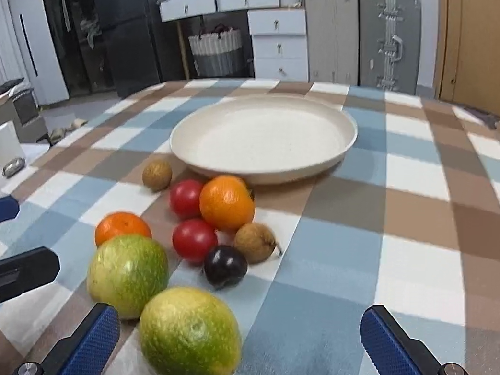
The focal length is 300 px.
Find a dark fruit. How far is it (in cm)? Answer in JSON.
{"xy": [224, 262], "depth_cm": 19.0}
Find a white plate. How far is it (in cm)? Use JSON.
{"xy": [264, 138], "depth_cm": 36.5}
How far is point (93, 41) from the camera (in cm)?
219.6
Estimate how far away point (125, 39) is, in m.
1.960
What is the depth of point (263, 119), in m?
0.400
